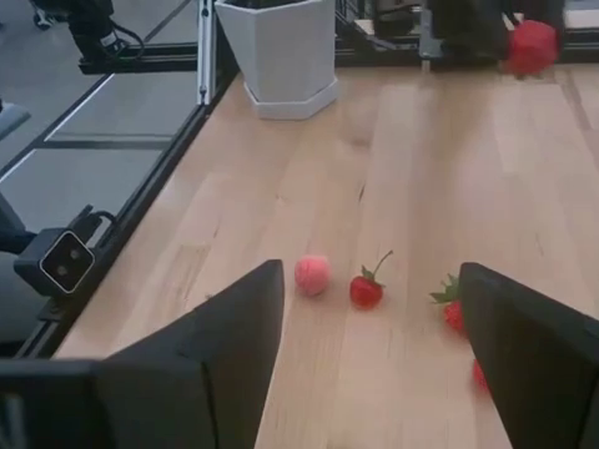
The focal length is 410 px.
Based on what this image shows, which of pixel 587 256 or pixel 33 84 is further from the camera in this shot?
pixel 33 84

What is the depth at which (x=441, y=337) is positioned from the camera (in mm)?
298

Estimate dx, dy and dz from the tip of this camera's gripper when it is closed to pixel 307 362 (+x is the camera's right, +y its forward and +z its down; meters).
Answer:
(-0.013, 0.195, 0.085)

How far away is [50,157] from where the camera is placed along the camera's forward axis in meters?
2.149

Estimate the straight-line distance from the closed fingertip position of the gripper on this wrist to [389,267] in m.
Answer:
0.251

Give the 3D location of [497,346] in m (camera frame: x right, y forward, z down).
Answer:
(0.042, 0.083, 0.026)

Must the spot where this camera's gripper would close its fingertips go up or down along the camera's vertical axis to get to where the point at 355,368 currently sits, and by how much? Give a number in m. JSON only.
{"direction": "down", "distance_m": 0.087}

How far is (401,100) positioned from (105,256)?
1.309 ft

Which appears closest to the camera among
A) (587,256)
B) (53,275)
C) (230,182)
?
(587,256)

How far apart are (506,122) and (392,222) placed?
0.213 metres

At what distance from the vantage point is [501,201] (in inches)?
15.05

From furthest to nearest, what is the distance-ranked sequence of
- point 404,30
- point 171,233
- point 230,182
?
1. point 404,30
2. point 230,182
3. point 171,233

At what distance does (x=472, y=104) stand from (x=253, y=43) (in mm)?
281

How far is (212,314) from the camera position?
0.077 metres

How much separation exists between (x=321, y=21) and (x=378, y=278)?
31.2 cm

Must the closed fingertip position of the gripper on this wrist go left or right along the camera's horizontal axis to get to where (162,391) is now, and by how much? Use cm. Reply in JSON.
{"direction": "left", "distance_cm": 3.7}

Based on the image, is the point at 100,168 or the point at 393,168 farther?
the point at 100,168

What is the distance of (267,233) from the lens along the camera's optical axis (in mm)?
402

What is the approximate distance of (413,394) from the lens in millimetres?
272

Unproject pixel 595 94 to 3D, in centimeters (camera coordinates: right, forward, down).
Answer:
(37.5, 47.8, -16.5)

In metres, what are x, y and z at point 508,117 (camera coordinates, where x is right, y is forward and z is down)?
(0.255, 0.472, -0.130)

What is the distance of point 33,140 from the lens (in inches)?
91.24

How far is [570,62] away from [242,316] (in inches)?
25.59

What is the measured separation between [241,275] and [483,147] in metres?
0.299

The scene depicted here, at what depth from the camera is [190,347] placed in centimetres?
6.6

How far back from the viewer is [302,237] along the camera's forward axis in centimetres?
39.2

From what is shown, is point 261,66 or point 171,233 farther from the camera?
point 261,66
